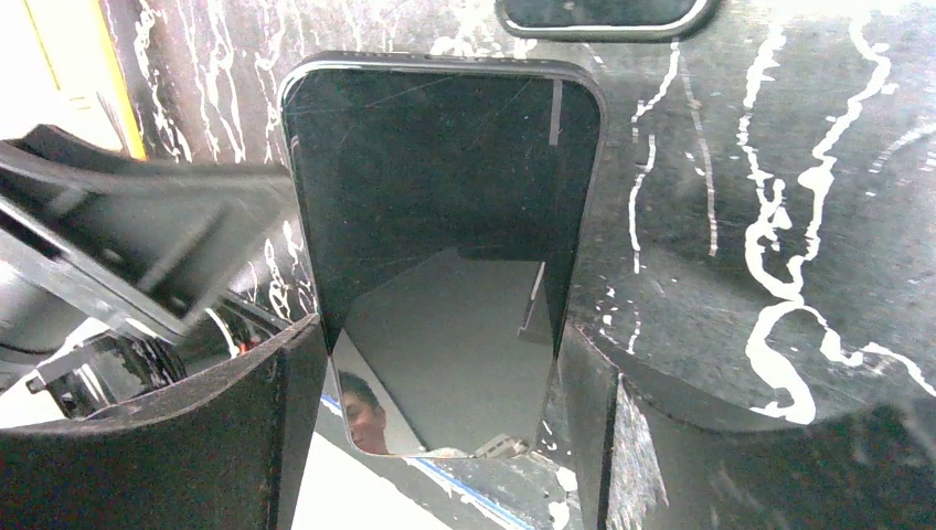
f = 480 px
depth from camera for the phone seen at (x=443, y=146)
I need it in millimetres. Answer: 106 millimetres
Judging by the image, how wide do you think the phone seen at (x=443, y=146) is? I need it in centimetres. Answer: 6.7 centimetres
